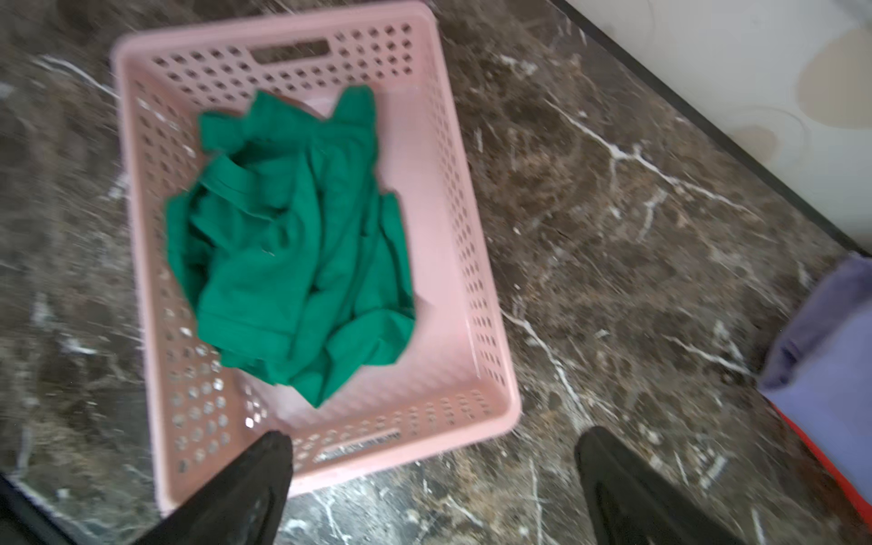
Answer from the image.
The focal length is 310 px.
Along the gripper's pointing direction, the pink basket at pixel (425, 405) lies ahead of the fingertips by 14.1 cm.
To grasp the cloth at pixel (289, 258), the jaws have to slide left.
The depth of the cloth at pixel (289, 258) is 25.6 cm.
With respect to the gripper tips, the lateral displacement of the pink basket at pixel (425, 405) is 1.0 cm to the left.
